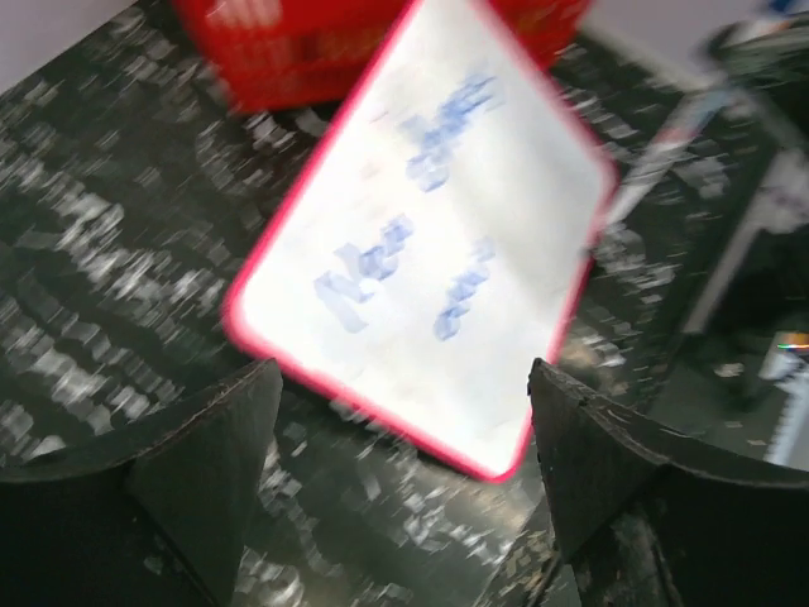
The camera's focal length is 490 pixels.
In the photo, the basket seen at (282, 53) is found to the left of the gripper.
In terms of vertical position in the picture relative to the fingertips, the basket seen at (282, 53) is further up.
